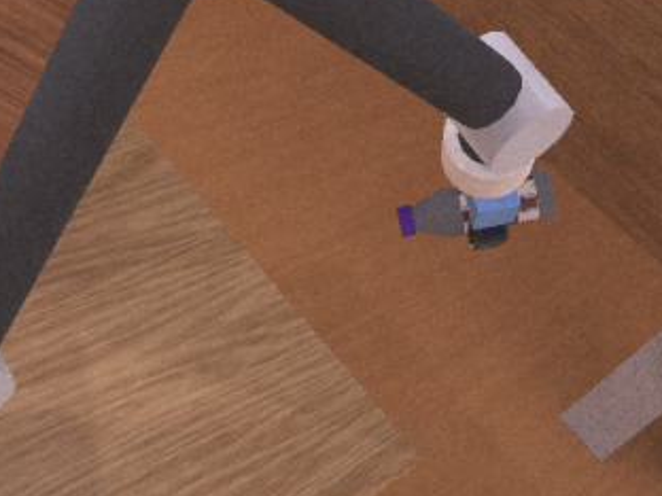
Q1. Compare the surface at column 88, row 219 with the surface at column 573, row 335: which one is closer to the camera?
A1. the surface at column 88, row 219

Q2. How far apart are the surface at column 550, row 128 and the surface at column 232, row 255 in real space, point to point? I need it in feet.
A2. approx. 1.7 ft

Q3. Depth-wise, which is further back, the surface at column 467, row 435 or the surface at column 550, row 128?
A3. the surface at column 467, row 435

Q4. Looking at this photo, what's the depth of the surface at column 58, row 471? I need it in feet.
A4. approx. 3.3 ft

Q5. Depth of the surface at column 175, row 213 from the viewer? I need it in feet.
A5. approx. 4.3 ft

